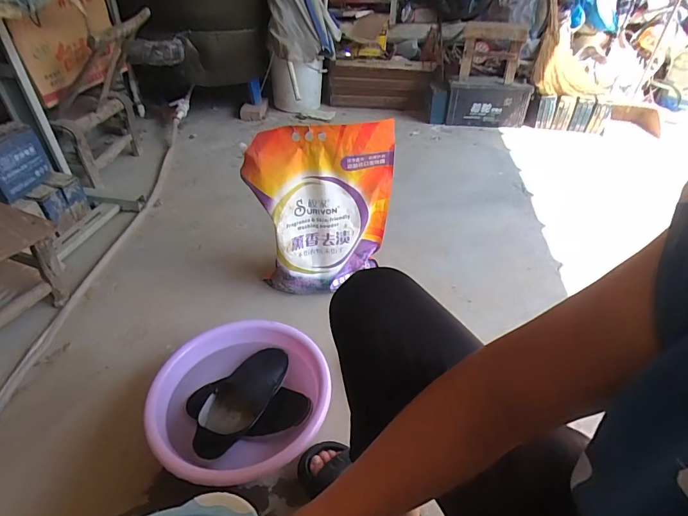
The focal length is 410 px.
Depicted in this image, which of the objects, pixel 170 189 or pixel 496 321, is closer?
pixel 496 321

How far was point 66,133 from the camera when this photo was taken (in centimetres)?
148.0

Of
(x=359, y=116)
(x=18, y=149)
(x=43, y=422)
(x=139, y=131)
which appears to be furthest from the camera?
(x=359, y=116)

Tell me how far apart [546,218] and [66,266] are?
6.222ft

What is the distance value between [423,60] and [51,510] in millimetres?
2495

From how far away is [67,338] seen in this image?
3.376 feet

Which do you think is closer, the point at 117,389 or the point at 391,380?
the point at 391,380

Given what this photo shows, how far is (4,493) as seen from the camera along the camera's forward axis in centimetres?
75.1

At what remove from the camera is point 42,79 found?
1.36 metres

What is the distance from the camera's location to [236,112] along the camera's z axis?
2.34 metres

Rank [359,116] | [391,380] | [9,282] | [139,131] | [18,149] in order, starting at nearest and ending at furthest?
[391,380] < [9,282] < [18,149] < [139,131] < [359,116]

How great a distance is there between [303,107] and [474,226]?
49.32 inches

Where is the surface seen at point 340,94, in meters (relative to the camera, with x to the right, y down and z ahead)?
(-0.021, -0.992, 2.487)

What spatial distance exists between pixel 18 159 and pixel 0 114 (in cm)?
33.4

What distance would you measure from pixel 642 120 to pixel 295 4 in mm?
2000

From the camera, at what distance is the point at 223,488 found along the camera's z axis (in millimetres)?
665

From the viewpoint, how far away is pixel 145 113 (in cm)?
234.6

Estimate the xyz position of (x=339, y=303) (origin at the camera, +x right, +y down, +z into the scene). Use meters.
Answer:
(-0.005, 0.055, 0.501)

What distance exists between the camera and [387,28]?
2317 mm

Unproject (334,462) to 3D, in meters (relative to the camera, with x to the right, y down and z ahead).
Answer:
(-0.018, 0.369, 0.739)

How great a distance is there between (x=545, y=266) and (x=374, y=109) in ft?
5.41

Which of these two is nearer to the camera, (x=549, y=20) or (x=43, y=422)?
(x=43, y=422)

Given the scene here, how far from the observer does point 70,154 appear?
4.968 feet
